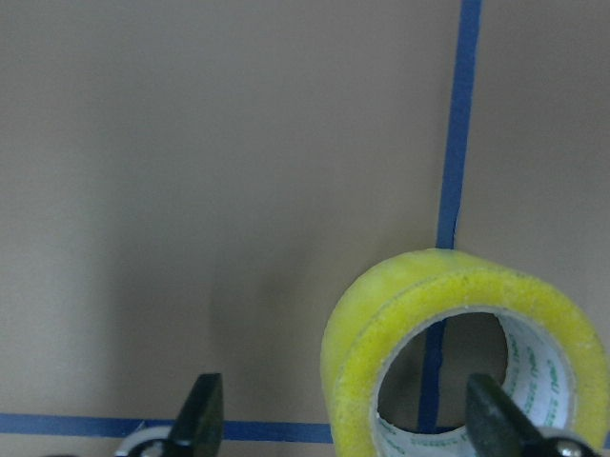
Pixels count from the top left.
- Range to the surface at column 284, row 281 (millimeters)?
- 217 millimetres.
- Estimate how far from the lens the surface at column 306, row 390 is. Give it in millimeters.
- 222 millimetres.
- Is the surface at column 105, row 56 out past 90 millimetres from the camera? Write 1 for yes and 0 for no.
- 1
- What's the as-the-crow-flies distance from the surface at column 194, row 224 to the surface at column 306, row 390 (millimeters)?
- 100 millimetres.
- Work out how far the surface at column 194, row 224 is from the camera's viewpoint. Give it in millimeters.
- 212 millimetres.
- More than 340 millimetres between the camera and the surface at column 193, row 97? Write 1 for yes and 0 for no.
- 0
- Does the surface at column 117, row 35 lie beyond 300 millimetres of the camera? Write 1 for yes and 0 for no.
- 0
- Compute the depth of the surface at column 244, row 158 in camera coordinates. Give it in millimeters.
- 211 millimetres.
